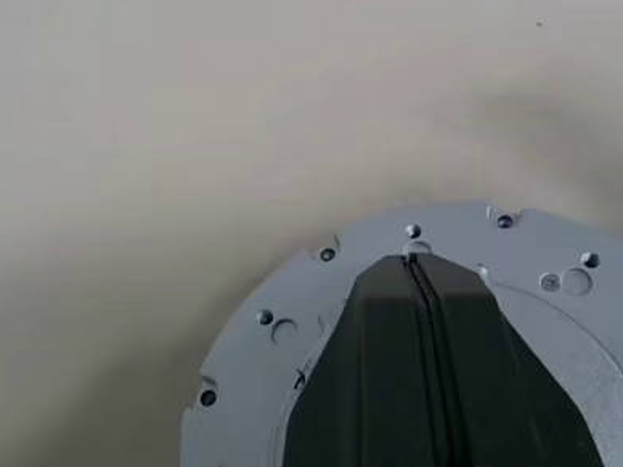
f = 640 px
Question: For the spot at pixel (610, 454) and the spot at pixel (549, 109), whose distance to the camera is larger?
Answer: the spot at pixel (549, 109)

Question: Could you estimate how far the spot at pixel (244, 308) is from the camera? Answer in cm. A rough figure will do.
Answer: 12 cm

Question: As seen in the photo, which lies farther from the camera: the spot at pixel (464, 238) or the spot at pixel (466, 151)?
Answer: the spot at pixel (466, 151)

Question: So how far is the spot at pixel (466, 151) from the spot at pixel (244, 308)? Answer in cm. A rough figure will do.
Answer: 11 cm

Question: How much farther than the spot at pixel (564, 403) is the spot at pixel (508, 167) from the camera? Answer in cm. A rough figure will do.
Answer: 14 cm

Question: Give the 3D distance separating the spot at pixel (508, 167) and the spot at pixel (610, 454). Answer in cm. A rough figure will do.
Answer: 12 cm

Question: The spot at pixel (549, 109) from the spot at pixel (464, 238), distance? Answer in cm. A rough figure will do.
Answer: 12 cm

